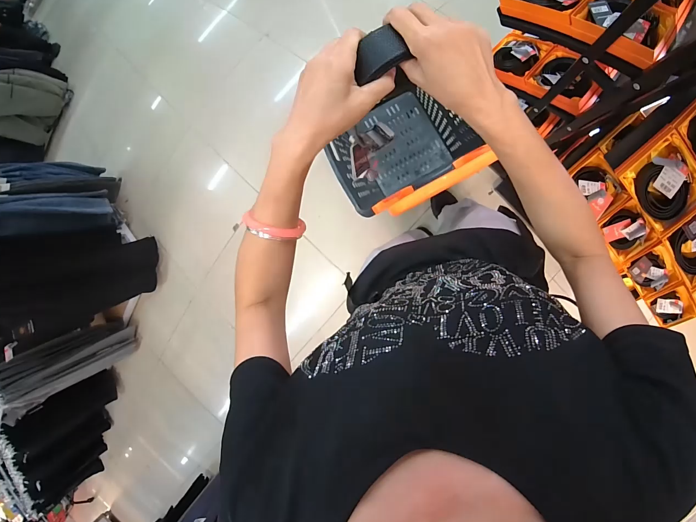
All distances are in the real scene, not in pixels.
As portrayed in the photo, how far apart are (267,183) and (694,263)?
0.739 m

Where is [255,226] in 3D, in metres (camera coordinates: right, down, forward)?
(-0.097, -0.036, 0.344)

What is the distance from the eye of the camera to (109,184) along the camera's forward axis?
1434mm

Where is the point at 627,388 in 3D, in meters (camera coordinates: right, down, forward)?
(0.173, 0.081, 0.145)

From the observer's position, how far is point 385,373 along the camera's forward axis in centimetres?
22.6

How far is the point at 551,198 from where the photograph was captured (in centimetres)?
26.9

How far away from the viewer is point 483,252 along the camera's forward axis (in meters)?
0.420

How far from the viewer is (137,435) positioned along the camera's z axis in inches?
74.52

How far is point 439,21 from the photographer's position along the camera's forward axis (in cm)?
21.5

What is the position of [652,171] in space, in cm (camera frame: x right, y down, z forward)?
(51.5, -16.2, 38.5)

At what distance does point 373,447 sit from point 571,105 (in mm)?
711

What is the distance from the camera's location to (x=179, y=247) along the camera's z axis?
154.5 centimetres

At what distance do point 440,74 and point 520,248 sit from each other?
0.963 ft

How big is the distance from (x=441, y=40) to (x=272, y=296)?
308 mm

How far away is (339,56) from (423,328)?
0.779 feet

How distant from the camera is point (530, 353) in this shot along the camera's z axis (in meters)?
0.196

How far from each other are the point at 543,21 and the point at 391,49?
36.9cm

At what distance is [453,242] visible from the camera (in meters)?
0.448
